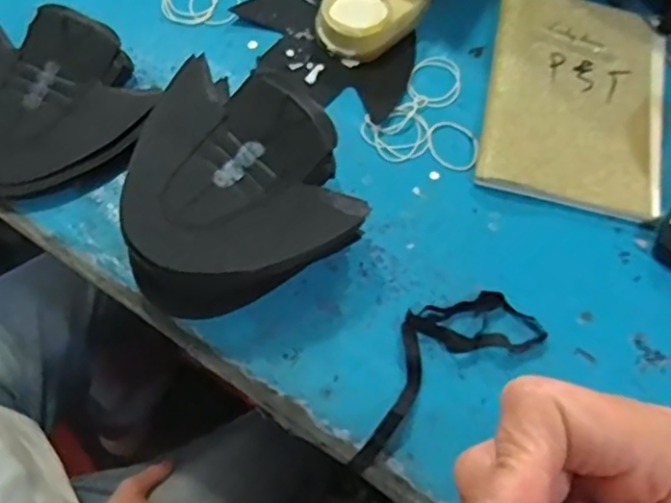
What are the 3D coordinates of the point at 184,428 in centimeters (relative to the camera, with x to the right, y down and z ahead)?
(-25.7, 29.9, 114.4)

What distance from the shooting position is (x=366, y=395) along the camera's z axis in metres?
0.57

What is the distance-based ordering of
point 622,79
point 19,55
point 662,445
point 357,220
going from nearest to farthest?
point 662,445
point 357,220
point 19,55
point 622,79

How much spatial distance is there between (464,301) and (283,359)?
170 millimetres

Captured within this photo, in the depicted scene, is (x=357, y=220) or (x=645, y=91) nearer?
(x=357, y=220)

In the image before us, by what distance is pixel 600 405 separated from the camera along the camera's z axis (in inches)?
7.11

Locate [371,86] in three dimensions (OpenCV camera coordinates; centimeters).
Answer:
(3.7, -17.4, 69.1)

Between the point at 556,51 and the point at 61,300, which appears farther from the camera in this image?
the point at 61,300

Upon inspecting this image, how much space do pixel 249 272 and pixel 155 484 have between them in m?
0.30

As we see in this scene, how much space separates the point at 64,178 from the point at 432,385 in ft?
1.29

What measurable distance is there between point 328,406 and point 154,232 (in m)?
0.21

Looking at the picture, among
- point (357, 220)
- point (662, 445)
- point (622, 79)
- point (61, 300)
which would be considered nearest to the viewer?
point (662, 445)

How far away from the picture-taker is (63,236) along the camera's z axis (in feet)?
1.99

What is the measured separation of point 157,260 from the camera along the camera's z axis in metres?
0.52

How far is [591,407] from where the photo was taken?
0.18 metres

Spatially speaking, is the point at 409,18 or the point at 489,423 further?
the point at 409,18

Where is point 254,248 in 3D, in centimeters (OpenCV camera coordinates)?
(-6.6, -0.3, 53.8)

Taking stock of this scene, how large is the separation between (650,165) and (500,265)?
198mm

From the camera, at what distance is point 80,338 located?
79.9cm

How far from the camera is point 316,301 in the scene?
0.61 metres

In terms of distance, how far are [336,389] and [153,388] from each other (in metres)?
0.63

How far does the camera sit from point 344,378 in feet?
1.90

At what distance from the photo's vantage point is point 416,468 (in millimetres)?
561
